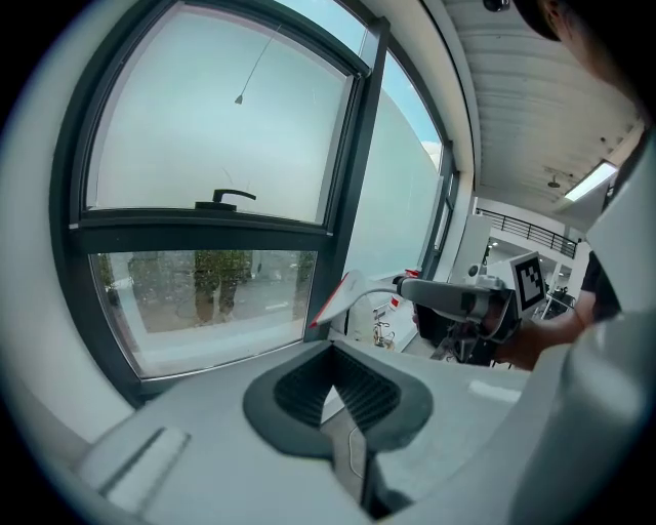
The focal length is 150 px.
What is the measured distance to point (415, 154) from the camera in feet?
3.469

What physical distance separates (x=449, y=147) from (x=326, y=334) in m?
2.640

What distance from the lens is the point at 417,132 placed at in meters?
1.005

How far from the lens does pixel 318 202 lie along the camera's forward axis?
24.99 inches

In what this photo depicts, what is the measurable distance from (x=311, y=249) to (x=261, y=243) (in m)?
0.203

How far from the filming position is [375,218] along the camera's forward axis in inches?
37.07

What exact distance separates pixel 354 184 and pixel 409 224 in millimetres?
985

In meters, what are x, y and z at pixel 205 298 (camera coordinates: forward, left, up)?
(0.468, 0.457, -0.131)

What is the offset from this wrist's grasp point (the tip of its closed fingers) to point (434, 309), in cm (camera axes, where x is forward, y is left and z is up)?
(3.5, -10.3, 0.4)

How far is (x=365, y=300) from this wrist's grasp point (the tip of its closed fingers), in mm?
805

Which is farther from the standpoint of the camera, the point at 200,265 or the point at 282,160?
the point at 282,160

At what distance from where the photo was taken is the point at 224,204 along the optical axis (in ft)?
1.248

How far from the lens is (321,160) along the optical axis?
1.880ft

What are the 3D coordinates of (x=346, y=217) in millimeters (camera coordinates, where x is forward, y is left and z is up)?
(620, -68, 187)

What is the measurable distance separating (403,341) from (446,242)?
7.085 ft

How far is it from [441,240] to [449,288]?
2847 mm

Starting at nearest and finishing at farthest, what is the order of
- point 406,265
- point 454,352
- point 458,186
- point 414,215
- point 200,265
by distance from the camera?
point 454,352
point 200,265
point 414,215
point 406,265
point 458,186

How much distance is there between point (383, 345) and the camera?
0.991 m

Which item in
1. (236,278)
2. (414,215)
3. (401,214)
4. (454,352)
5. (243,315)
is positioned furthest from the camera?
(414,215)

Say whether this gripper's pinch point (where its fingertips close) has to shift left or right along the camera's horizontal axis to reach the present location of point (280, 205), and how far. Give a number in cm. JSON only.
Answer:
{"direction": "left", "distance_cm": 19.2}

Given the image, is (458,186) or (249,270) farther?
(458,186)

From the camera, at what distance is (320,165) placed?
0.579 meters

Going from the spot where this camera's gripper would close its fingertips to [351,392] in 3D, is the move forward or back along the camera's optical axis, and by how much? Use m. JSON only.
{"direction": "back", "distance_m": 0.027}

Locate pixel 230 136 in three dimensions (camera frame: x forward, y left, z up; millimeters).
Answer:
(340, 303, 382)

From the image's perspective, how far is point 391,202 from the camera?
1009 mm

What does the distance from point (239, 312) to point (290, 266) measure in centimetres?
29.9

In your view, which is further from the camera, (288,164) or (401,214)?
(401,214)
